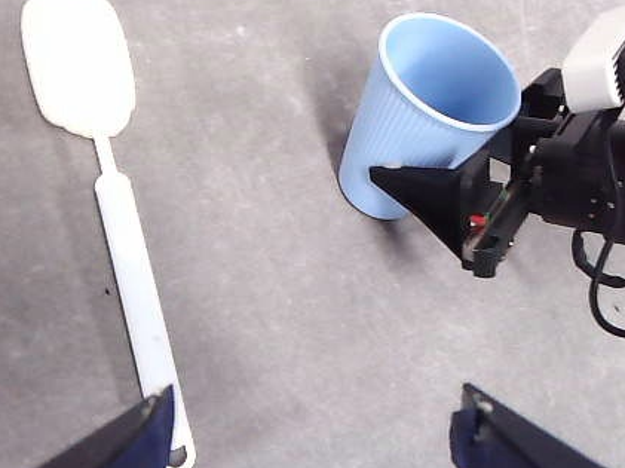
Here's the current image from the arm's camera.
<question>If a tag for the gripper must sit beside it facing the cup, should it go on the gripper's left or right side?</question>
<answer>Right</answer>
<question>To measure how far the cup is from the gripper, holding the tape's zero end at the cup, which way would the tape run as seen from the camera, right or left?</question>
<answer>Left</answer>
